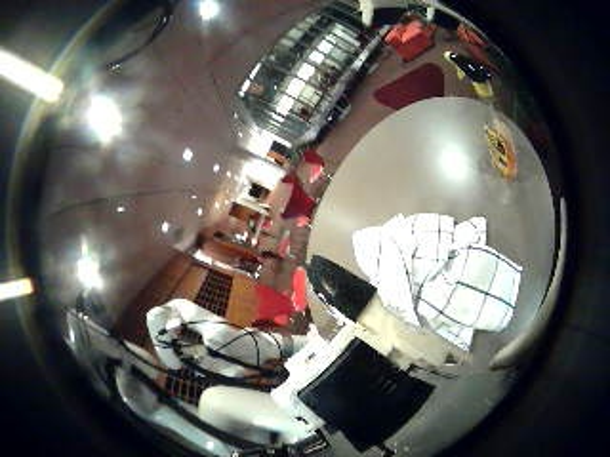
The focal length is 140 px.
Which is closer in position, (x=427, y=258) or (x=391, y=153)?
(x=427, y=258)

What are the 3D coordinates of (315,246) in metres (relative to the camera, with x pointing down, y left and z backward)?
(0.110, -0.065, -0.707)

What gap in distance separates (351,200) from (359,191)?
0.050 meters

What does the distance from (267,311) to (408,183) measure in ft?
4.510

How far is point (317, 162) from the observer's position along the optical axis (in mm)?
2050

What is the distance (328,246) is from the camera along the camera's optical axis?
1.978ft

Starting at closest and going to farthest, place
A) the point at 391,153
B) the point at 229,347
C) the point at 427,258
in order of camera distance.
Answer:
the point at 427,258 → the point at 229,347 → the point at 391,153

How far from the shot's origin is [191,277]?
3.274 meters

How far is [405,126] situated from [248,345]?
0.897m

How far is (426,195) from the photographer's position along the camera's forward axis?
0.931 feet

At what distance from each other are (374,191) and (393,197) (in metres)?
0.094

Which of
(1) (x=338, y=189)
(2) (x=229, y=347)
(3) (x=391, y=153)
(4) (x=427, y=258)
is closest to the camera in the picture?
(4) (x=427, y=258)

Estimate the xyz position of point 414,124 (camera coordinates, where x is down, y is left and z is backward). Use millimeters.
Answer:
(-349, -392, -352)

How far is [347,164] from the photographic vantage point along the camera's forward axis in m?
0.714

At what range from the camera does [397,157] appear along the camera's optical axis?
0.407 meters

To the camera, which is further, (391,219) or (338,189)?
(338,189)

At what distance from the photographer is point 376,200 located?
0.446m

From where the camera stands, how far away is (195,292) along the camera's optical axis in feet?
9.538

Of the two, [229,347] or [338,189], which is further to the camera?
[338,189]

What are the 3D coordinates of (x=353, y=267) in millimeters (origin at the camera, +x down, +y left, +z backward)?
(135, -161, -429)

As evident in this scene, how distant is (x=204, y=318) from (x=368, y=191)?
71.2cm

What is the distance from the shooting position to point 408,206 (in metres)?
0.324

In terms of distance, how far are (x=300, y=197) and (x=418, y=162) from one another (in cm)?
143.5
